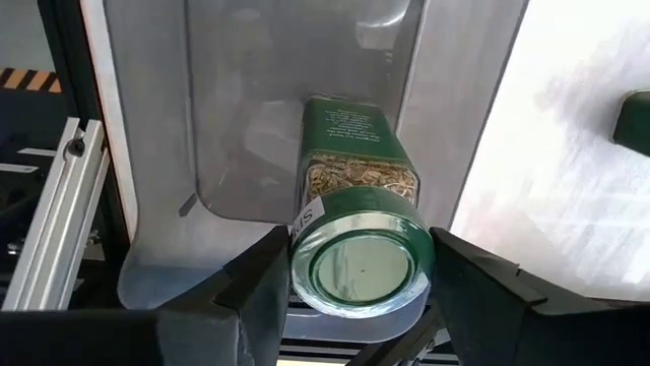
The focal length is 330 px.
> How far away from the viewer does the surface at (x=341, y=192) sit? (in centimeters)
9.6cm
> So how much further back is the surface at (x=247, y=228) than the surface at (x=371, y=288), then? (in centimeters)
13.0cm
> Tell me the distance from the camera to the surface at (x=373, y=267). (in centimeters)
9.5cm
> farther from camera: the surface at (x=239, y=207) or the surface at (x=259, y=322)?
the surface at (x=239, y=207)
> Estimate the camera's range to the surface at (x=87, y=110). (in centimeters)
18.9cm
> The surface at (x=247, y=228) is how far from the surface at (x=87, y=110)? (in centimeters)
11.7cm
